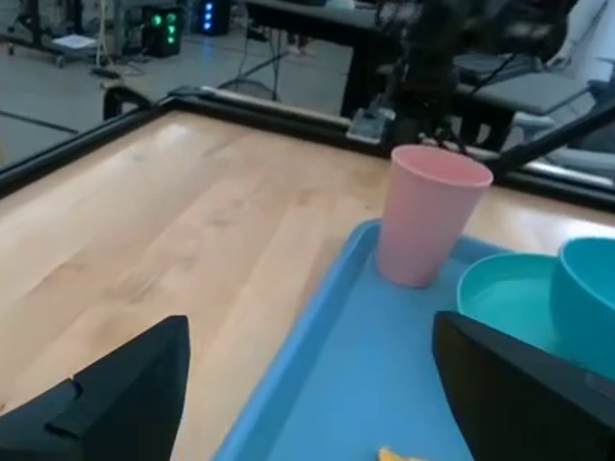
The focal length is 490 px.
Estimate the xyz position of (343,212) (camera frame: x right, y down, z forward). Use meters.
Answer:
(0.039, -0.020, 0.554)

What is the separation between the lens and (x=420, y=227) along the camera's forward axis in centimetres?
40.9

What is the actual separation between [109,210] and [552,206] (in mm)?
581

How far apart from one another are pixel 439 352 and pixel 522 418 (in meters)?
0.029

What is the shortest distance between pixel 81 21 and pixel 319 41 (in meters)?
3.221

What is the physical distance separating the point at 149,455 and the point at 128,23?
13.419 feet

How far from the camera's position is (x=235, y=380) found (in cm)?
30.8

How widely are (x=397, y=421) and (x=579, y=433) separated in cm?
25.7

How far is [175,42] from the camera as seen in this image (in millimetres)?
3802

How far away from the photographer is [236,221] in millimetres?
490

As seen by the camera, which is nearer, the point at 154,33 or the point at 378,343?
the point at 378,343

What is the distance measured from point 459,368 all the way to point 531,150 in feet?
2.321

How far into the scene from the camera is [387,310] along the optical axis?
40.5 centimetres

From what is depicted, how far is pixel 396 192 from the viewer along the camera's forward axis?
1.358 feet

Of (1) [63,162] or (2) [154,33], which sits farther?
(2) [154,33]

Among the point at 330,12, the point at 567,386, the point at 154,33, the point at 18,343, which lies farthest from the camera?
the point at 154,33

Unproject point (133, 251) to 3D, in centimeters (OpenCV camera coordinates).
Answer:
(-15.2, 1.8, 41.0)

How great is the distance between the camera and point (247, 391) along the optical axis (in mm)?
303

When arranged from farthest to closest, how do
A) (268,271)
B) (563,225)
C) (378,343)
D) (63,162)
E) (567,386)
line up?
(563,225) → (63,162) → (268,271) → (378,343) → (567,386)

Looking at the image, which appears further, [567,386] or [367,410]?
[367,410]

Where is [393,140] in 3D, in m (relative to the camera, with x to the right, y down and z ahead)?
(0.123, -0.132, 0.734)

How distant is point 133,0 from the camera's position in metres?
3.580

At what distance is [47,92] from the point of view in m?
2.916
